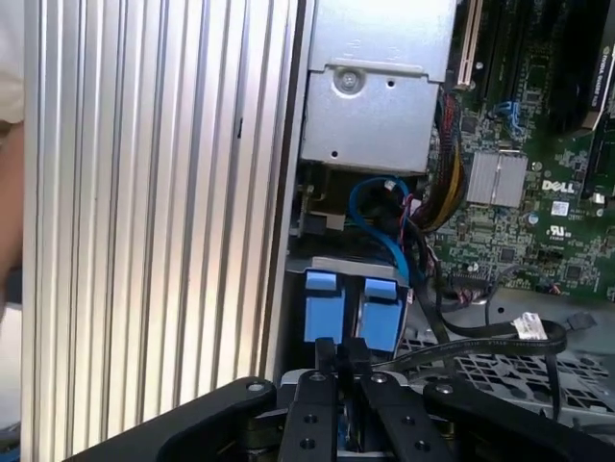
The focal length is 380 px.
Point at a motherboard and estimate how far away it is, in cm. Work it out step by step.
Location: (548, 218)
Endpoints: (525, 263), (555, 21)
Size in pixels = √((555 − 525)² + (263 − 21)²) = 244 px
True size ≈ 19.6 cm
Depth = focal length × true size ÷ size in pixels = 380 × 19.6 ÷ 244 = 30.5 cm
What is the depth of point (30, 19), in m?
0.36
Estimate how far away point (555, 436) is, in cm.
8.2
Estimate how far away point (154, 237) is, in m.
0.38
